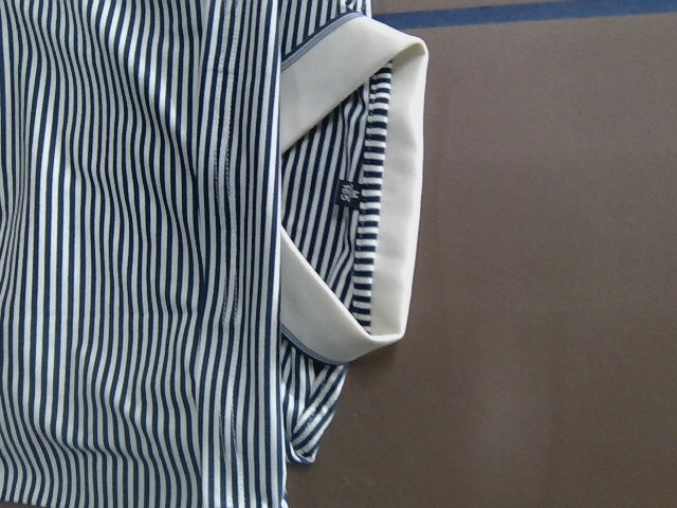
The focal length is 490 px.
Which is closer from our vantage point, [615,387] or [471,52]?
[615,387]

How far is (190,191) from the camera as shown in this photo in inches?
11.12

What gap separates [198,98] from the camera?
285mm

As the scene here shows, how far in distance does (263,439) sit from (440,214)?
15.2 centimetres

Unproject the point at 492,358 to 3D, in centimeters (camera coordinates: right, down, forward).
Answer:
(8.0, 5.6, 25.7)

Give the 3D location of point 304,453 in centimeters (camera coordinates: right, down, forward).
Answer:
(-2.0, 11.0, 26.9)

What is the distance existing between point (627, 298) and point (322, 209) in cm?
16.5

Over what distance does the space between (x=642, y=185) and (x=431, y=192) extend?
4.22 inches

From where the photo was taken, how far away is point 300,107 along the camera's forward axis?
0.906ft

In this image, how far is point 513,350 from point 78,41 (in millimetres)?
309

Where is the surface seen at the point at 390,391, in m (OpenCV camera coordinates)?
(0.027, 0.075, 0.264)

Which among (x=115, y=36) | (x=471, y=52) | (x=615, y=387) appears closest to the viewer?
(x=615, y=387)

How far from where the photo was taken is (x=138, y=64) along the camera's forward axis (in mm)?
287

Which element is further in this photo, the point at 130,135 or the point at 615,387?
the point at 130,135

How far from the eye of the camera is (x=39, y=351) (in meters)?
0.286

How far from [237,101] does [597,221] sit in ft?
0.674

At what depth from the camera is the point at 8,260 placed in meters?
0.299

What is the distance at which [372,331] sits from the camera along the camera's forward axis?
25.2 cm

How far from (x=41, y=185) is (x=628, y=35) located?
13.42 inches

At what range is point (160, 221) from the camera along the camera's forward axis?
28.7cm

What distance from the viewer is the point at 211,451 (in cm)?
25.9

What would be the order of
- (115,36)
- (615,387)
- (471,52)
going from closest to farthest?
(615,387), (471,52), (115,36)

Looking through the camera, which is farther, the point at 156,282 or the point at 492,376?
the point at 156,282
